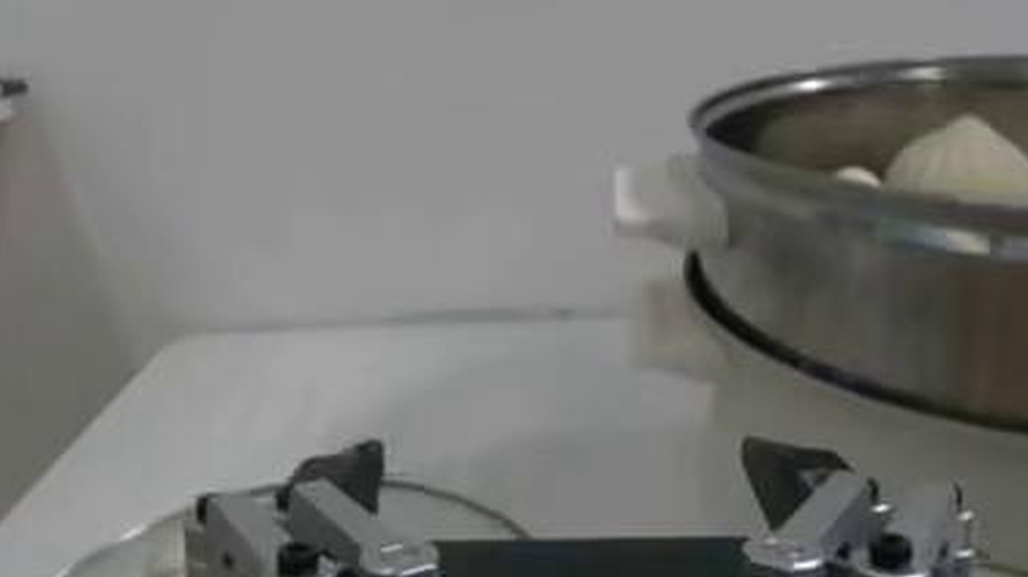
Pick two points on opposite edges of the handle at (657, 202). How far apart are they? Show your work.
True span ~ 4.4 cm
Endpoints: (615, 202), (722, 202)
Span in the image = 722 - 615 = 107 px
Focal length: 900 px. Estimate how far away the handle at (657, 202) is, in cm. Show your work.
Distance from the camera = focal length * true span / span in the image = 900 * 4.4 / 107 = 37.0 cm
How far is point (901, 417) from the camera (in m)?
0.29
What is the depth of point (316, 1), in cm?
67.2
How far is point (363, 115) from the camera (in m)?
0.70
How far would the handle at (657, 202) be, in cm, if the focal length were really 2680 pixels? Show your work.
Distance from the camera = focal length * true span / span in the image = 2680 * 4.4 / 107 = 110.2 cm
